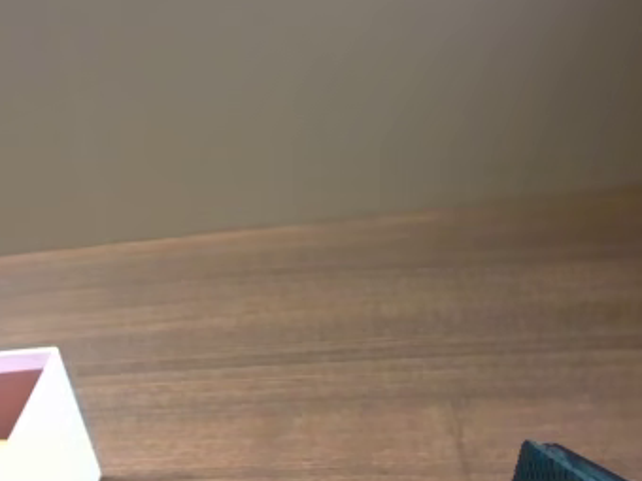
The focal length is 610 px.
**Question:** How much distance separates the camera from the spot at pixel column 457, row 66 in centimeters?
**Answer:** 58.0

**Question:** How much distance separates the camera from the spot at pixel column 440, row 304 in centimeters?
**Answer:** 48.2

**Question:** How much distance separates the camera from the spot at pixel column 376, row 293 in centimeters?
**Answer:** 50.7

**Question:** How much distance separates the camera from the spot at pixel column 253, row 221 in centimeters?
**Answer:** 63.8

